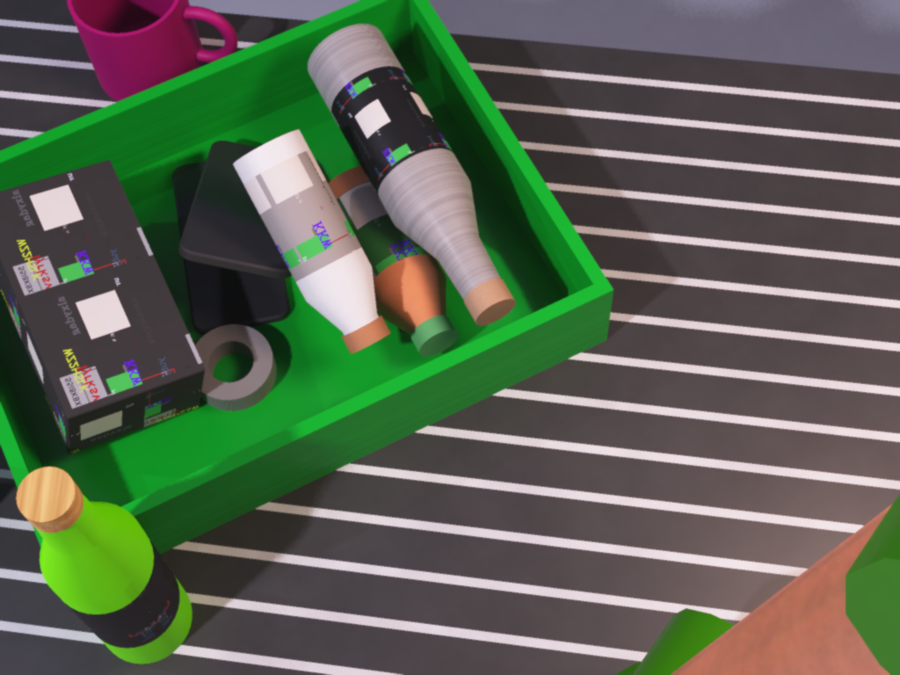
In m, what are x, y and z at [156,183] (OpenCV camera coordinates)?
(-0.222, -0.117, 1.095)

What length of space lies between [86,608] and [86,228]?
276 mm

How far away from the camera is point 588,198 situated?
107.9 centimetres

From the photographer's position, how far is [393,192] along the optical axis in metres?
0.976

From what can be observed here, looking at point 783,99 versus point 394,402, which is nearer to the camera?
point 394,402

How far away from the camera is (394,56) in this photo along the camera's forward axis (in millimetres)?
1024

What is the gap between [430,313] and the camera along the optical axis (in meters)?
0.990

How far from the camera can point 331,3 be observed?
2.288 metres

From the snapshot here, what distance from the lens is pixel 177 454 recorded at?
995mm

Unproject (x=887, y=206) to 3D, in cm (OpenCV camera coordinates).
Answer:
(32.2, -9.7, 106.7)

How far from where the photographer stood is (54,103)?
44.71 inches

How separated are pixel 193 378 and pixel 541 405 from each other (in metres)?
0.239

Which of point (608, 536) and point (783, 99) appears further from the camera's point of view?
point (783, 99)

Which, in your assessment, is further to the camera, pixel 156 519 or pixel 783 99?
pixel 783 99

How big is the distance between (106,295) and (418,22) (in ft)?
1.048

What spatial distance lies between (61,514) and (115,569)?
0.078m

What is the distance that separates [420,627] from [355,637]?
0.139ft

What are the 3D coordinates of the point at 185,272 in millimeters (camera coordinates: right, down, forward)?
(-194, -48, 1060)

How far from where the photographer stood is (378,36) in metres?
1.025

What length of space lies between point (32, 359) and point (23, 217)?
0.313 ft

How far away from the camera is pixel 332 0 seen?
2.291 meters
